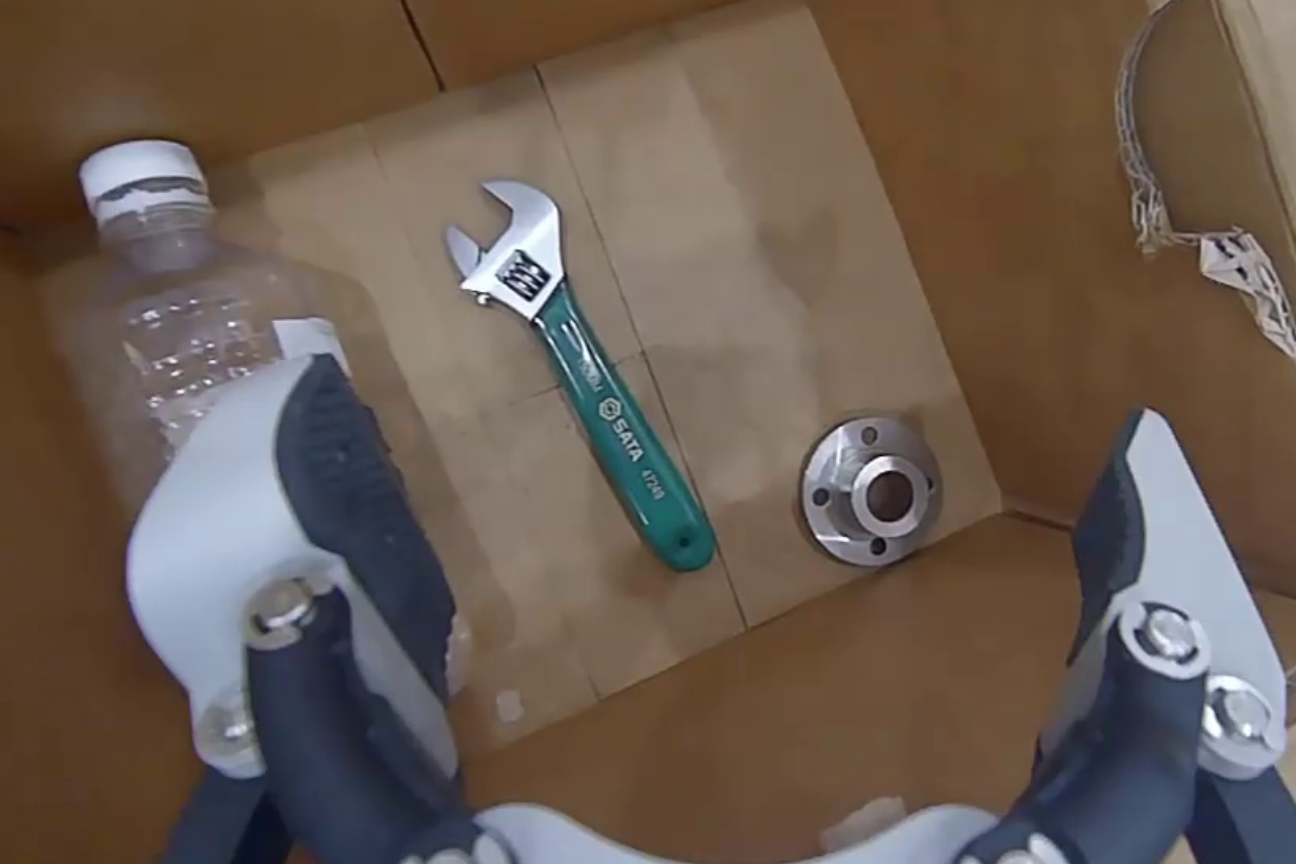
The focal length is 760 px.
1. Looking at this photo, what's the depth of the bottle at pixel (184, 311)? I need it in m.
0.199 metres
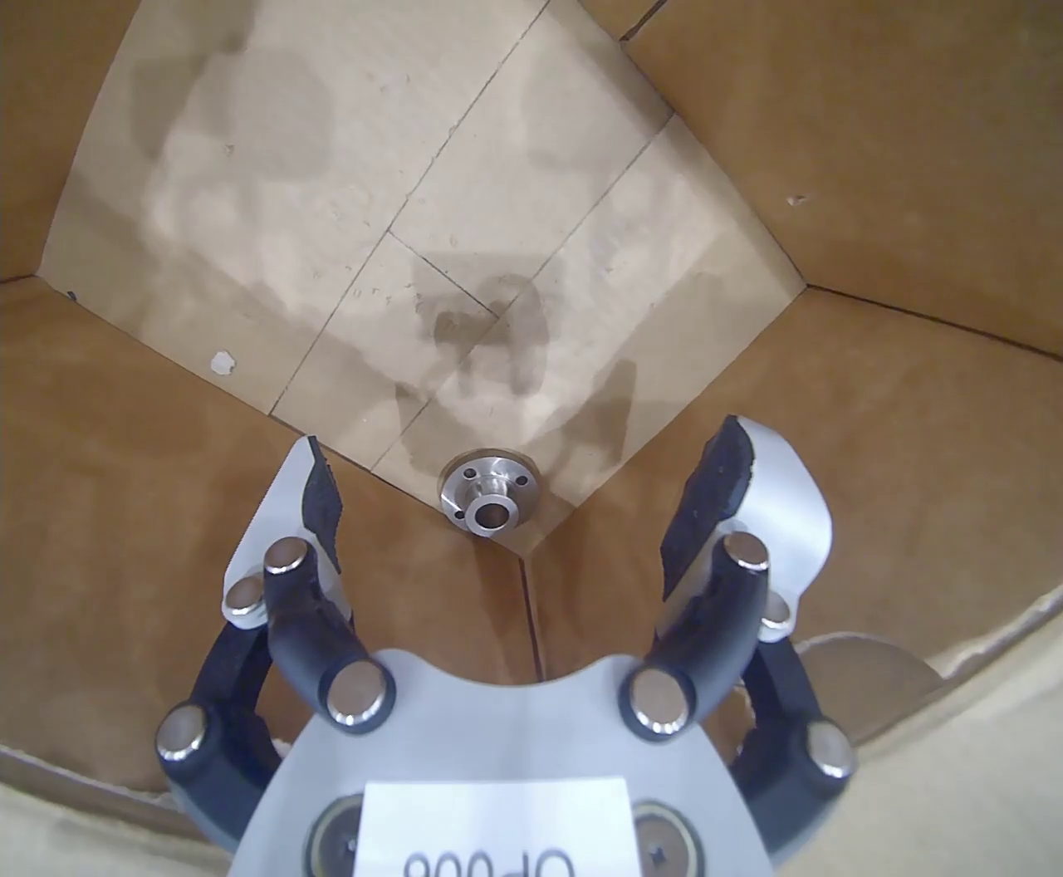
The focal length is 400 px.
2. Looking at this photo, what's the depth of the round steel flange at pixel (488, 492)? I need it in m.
0.215 metres
